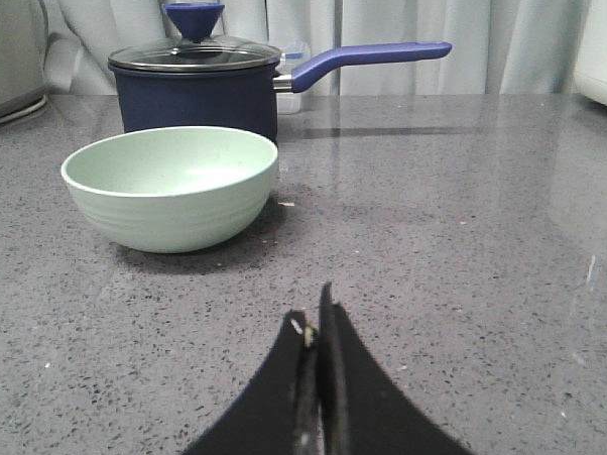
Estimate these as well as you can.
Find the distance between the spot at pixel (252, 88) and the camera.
45.9 cm
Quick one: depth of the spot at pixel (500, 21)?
68.8 cm
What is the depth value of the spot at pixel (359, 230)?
34.7 cm
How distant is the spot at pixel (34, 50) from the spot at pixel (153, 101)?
32.3 cm
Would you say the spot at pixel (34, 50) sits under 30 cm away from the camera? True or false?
false
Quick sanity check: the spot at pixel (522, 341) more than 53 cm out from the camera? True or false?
false
